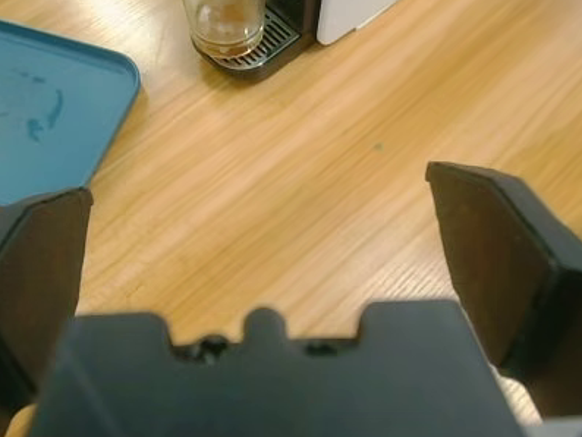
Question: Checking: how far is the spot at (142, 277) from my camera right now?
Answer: The spot at (142, 277) sits 0.321 meters from the camera.

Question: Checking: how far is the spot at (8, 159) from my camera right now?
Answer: The spot at (8, 159) sits 0.348 meters from the camera.

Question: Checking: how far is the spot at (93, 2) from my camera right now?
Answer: The spot at (93, 2) sits 0.423 meters from the camera.

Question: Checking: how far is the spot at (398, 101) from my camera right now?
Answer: The spot at (398, 101) sits 0.399 meters from the camera.

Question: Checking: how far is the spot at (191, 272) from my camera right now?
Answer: The spot at (191, 272) sits 0.325 meters from the camera.

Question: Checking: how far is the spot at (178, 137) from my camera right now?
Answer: The spot at (178, 137) sits 0.371 meters from the camera.

